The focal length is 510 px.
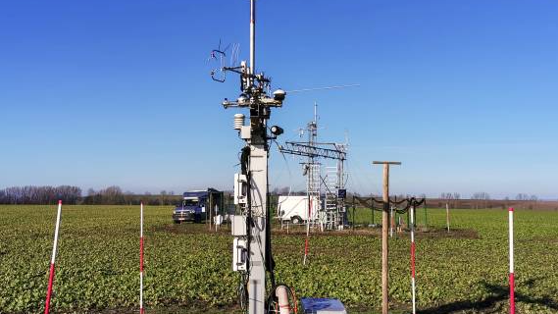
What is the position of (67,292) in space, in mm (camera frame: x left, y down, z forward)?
(5861, 3760, 13996)

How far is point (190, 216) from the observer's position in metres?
45.4

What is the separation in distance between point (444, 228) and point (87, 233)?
27.7m

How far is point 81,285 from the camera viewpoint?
15166 mm

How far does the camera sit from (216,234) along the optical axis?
33.8 m

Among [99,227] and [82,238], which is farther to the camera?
[99,227]

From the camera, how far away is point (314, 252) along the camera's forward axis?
23972 millimetres

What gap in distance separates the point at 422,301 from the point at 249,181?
23.6 feet

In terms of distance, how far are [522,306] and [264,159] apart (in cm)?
848

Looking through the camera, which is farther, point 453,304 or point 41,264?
point 41,264

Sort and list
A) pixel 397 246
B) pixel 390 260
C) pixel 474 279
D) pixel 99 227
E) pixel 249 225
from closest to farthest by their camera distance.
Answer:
pixel 249 225, pixel 474 279, pixel 390 260, pixel 397 246, pixel 99 227

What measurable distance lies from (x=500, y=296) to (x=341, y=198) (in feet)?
72.6

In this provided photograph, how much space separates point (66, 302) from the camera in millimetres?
12874

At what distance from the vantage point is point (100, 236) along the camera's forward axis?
3216cm

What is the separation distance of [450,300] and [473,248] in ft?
48.1

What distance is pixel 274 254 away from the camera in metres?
22.1

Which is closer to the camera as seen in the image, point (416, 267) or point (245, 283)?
point (245, 283)

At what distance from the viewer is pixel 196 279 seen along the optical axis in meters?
16.3

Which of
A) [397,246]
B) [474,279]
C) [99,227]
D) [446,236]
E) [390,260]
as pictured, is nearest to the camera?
[474,279]

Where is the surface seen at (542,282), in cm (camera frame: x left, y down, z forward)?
(-869, 413, 1707)

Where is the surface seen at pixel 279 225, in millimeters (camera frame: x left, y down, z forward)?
(9, 5759, 43162)

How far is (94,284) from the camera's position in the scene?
15.4 metres

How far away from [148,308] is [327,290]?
199 inches
